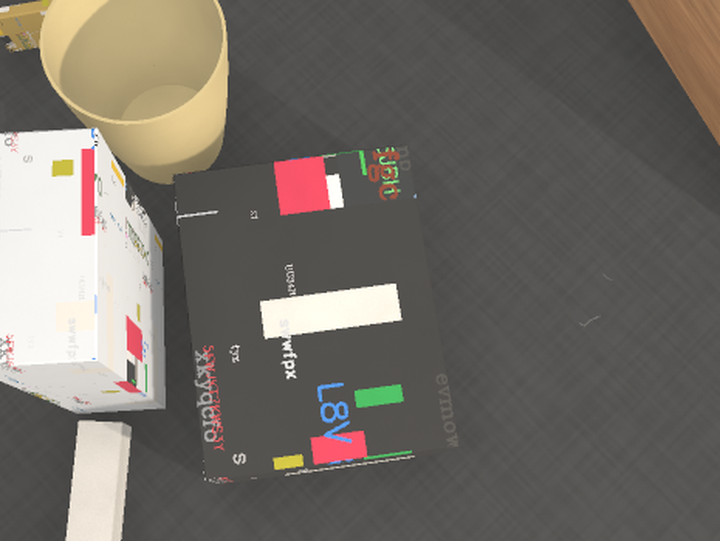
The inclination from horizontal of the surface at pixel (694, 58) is 90 deg.
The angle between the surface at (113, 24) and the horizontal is 84 deg.
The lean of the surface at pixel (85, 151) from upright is 90 deg.
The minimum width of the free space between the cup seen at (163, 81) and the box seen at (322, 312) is 7 millimeters.
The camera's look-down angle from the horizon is 75 deg.
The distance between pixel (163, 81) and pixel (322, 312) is 170 millimeters.
